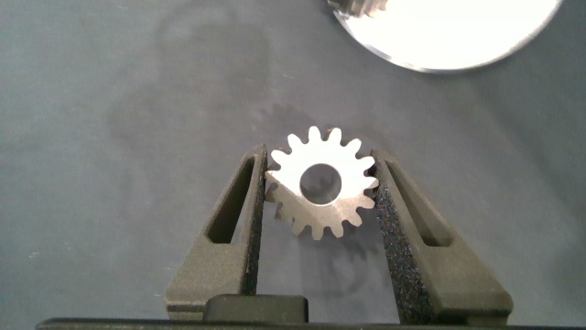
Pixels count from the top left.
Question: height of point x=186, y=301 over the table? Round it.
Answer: approximately 0.11m

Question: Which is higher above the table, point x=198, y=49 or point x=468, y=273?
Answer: point x=468, y=273

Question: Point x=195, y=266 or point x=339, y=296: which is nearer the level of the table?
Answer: point x=339, y=296

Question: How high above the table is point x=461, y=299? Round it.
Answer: approximately 0.11m

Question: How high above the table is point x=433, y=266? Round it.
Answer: approximately 0.11m

